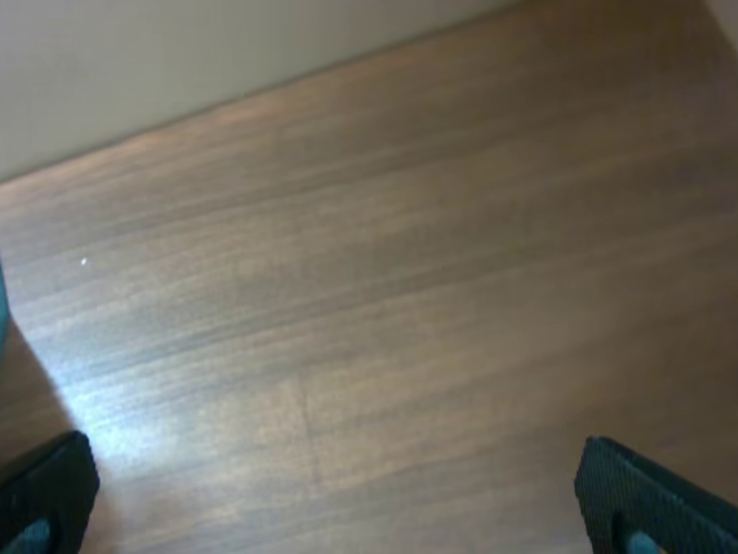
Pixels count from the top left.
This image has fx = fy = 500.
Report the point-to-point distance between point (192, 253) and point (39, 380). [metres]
0.185 m
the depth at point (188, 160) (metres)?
0.493 m
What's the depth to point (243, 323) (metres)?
0.449 m
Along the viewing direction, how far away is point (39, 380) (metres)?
0.444 m
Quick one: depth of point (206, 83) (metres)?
0.470 m
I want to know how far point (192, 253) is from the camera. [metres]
0.468 m
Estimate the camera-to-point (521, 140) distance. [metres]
0.480 m
